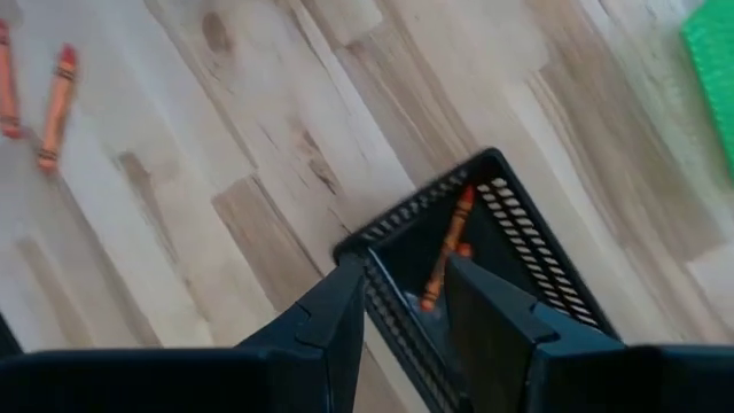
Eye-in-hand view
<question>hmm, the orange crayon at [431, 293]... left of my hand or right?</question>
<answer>right</answer>
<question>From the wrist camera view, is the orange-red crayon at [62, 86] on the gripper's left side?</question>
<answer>yep</answer>
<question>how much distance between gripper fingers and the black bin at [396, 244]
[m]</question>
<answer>0.154 m</answer>
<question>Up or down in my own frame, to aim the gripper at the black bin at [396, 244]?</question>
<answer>down</answer>
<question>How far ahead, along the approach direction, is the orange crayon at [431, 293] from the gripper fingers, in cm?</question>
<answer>12.8 cm</answer>
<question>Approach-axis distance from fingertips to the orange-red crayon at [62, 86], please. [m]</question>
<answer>0.191 m</answer>
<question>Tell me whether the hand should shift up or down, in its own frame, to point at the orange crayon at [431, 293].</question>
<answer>down</answer>
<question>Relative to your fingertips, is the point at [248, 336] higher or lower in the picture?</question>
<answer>lower</answer>
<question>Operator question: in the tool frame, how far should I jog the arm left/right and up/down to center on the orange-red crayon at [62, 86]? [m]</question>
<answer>0.243 m to the left, 0.043 m up</answer>
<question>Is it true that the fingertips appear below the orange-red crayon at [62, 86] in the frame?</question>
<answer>yep</answer>
